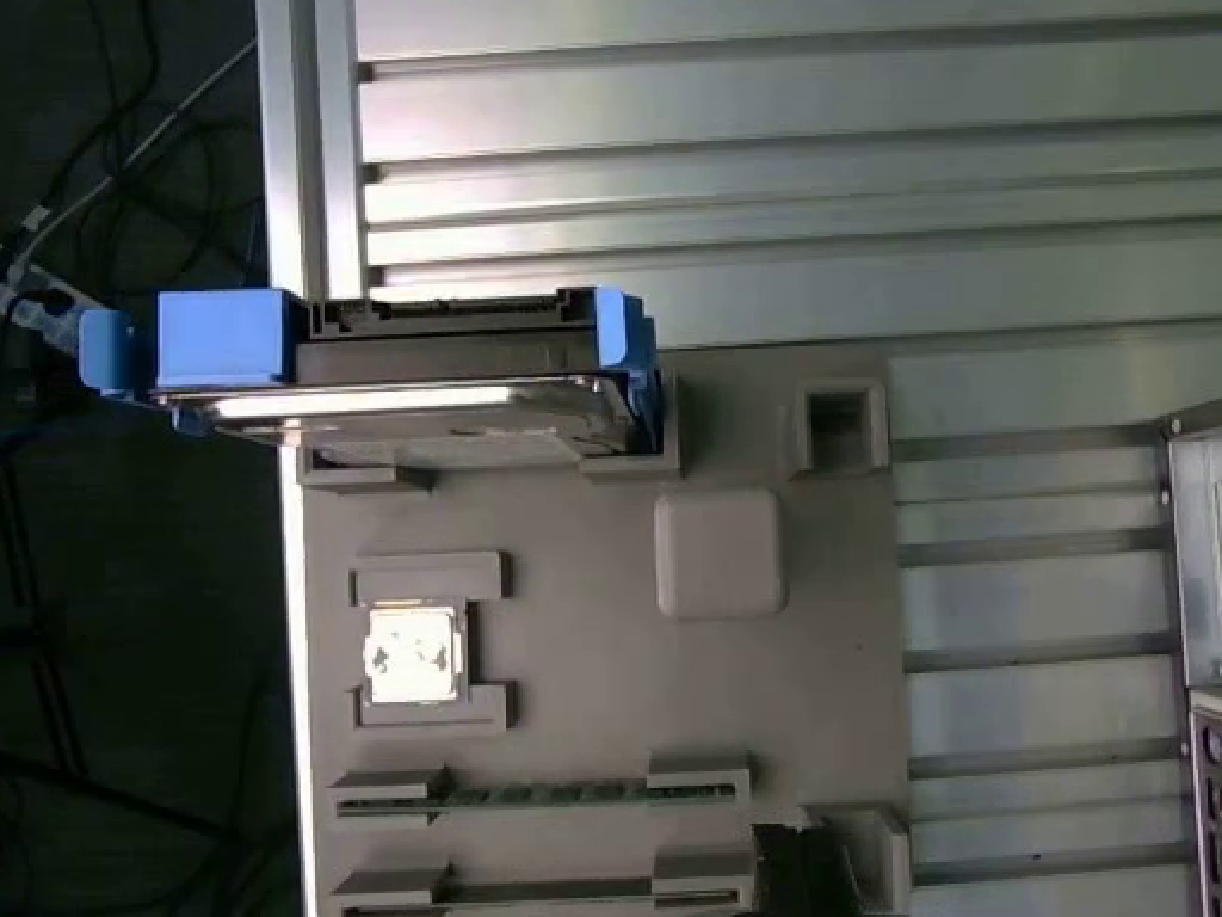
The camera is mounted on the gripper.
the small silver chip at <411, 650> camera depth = 13 in.
